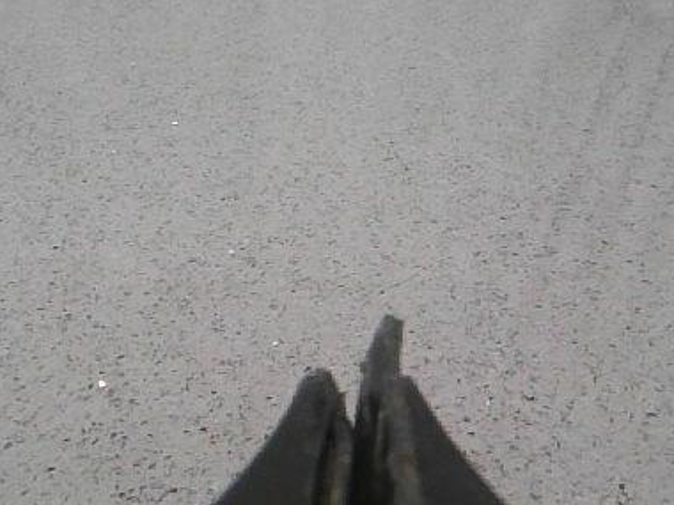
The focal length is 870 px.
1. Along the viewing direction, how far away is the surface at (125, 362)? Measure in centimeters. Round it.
36 cm.
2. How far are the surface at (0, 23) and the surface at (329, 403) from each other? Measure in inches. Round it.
26 in.
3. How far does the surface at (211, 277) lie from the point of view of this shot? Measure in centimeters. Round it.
41 cm.
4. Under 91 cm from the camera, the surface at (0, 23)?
Yes.
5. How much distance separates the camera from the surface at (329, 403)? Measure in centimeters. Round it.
11 cm.
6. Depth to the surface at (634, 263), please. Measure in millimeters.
426 mm.
